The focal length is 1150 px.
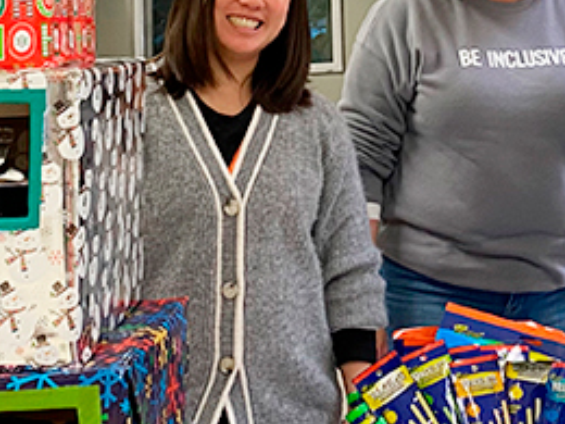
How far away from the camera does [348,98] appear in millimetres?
2349

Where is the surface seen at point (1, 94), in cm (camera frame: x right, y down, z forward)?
(-28, -12, 118)

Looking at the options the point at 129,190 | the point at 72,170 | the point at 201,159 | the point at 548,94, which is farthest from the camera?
the point at 548,94

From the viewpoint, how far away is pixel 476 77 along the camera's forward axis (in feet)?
7.24

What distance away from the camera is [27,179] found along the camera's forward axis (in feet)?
3.90

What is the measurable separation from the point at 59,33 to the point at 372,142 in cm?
112

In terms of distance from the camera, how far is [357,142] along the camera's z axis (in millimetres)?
2327

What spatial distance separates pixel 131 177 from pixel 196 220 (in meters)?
0.28

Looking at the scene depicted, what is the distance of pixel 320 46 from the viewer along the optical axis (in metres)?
5.40

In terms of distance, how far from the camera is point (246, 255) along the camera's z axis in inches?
69.8

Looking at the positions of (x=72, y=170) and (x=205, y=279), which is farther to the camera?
(x=205, y=279)

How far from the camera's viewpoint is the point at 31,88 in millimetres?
1170

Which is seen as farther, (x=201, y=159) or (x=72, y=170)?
(x=201, y=159)

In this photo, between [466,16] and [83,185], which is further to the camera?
[466,16]

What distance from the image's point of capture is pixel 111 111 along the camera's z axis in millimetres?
1364

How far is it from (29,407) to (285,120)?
2.56 feet

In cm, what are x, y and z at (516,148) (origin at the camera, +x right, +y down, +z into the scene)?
(45, -12, 222)

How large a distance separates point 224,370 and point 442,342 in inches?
22.3

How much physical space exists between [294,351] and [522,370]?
0.60 meters

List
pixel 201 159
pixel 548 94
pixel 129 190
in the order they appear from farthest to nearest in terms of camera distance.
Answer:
pixel 548 94 → pixel 201 159 → pixel 129 190

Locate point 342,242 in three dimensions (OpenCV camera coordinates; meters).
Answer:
(0.10, 0.05, 1.84)

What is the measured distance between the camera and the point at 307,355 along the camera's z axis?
5.91 ft

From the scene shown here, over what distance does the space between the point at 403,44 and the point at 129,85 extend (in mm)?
911
